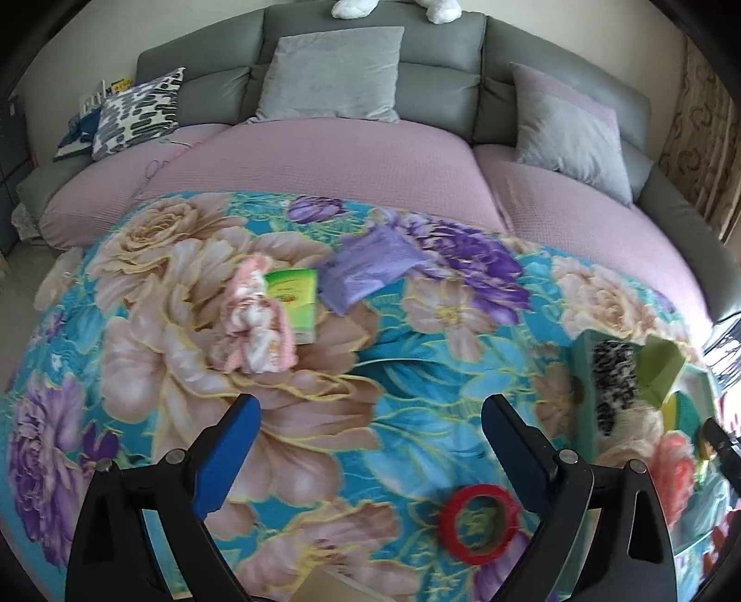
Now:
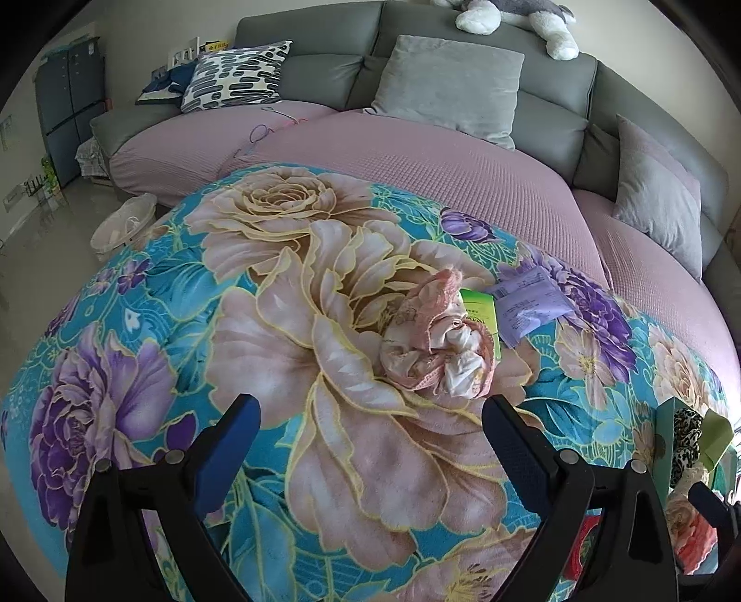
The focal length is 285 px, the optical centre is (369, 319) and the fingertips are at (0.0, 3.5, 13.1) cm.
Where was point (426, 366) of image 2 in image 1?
[231, 348]
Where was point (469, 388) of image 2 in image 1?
[267, 362]
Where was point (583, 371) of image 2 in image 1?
[443, 323]
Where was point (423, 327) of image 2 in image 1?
[222, 315]
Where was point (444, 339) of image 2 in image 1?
[240, 321]
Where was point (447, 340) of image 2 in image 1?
[243, 322]
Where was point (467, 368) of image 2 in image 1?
[259, 343]
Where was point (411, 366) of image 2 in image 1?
[225, 351]
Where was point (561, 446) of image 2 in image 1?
[406, 409]
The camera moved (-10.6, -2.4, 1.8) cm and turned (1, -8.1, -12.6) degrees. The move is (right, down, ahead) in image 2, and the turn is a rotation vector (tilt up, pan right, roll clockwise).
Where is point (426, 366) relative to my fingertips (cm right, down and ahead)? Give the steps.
Match in image 1: (231, 348)
Lens distortion: too large to triangulate
Estimated depth: about 17.2 cm
Right of the camera = (x - centre x) * depth / focal length = (426 - 369) * 17.2 / 285 = 3.4 cm
Down from the camera = (y - centre y) * depth / focal length = (366 - 319) * 17.2 / 285 = 2.8 cm
Offset = (right, down, depth) - fingertips = (3.4, 2.8, 17.2) - (0.0, 3.5, 13.1) = (3.4, -0.7, 4.1) cm
Between the fingers? no
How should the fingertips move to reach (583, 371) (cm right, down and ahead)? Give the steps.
Match in image 1: (443, 323)
Lens distortion: too large to triangulate
Estimated depth: about 20.5 cm
Right of the camera: about 19.7 cm
Down from the camera: about 4.8 cm
Offset = (right, down, depth) - fingertips = (19.7, 4.8, 20.5) - (0.0, 3.5, 13.1) = (19.7, 1.3, 7.4) cm
Between the fingers? no
